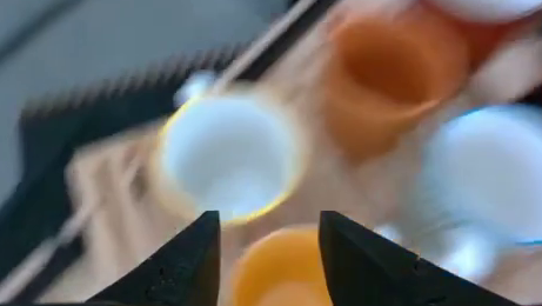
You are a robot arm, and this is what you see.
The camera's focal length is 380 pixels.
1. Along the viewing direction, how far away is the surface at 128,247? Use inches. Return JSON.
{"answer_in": 13.2}
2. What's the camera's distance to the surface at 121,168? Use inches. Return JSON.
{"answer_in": 14.3}
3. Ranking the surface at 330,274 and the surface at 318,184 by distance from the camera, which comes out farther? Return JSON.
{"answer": "surface at 318,184"}
